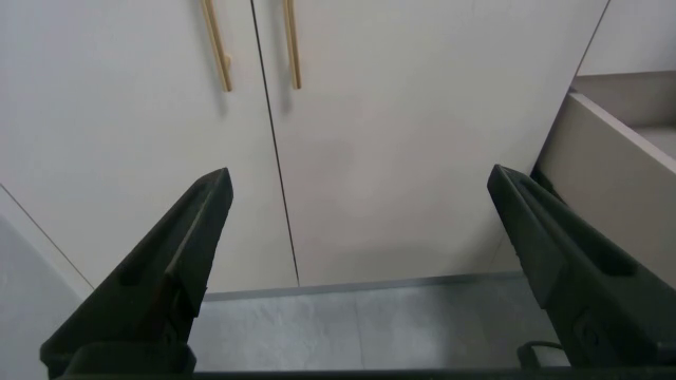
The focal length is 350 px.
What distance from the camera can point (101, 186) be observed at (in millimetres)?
422

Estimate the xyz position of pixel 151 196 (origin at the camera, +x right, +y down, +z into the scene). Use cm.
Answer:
(-23.9, 0.7, 44.1)

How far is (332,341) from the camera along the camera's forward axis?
68.1cm

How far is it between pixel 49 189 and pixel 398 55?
1.461 feet

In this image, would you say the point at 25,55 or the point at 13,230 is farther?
the point at 13,230

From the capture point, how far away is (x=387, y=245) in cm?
56.1

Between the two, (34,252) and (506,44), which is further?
(34,252)

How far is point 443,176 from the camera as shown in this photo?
47.7cm

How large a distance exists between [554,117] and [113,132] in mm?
529

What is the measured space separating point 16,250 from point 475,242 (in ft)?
2.24

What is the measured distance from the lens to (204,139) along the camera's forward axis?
39.7 cm

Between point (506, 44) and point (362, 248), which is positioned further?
point (362, 248)

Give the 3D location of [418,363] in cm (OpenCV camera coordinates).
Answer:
(15.9, 33.4, 66.0)

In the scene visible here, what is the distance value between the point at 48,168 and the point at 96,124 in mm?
95

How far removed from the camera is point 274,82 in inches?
14.24

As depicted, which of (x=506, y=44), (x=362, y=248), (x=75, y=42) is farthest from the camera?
(x=362, y=248)

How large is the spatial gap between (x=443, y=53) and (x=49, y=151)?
0.45 meters

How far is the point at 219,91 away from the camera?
36.2cm

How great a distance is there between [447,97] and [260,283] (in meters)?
0.42

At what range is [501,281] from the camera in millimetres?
769

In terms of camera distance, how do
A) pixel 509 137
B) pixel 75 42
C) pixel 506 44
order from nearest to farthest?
pixel 75 42 → pixel 506 44 → pixel 509 137

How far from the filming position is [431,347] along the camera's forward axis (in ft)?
2.21

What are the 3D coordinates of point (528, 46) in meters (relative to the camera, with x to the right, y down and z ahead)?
(0.208, -0.157, 0.370)
